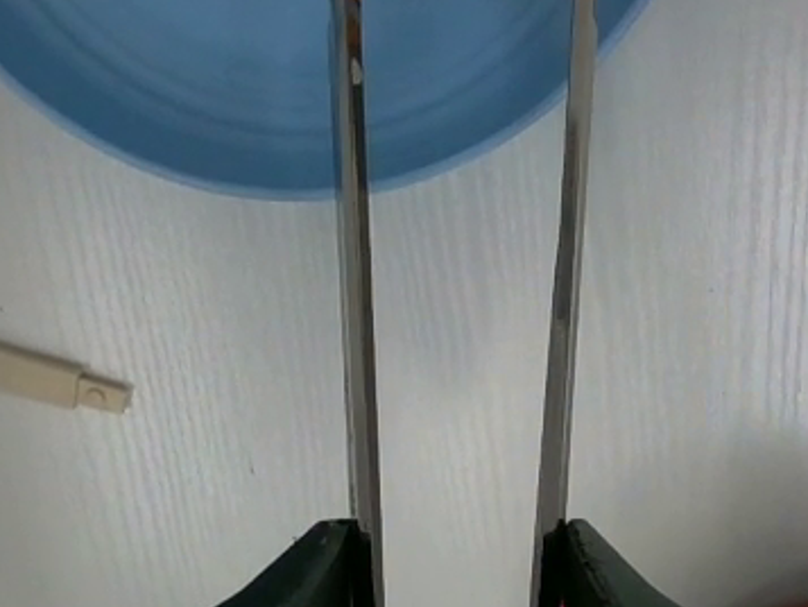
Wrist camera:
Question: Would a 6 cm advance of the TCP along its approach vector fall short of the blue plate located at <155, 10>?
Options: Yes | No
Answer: Yes

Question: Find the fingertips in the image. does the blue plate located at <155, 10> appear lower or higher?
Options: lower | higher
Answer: higher

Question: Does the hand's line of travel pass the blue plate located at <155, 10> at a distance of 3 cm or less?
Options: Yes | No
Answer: No

